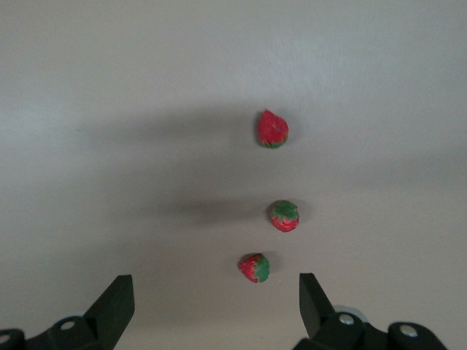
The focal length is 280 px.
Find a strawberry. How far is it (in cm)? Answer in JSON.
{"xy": [273, 127], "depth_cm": 28.3}
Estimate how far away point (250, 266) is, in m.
0.328
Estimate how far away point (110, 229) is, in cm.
34.8
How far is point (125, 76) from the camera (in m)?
0.300
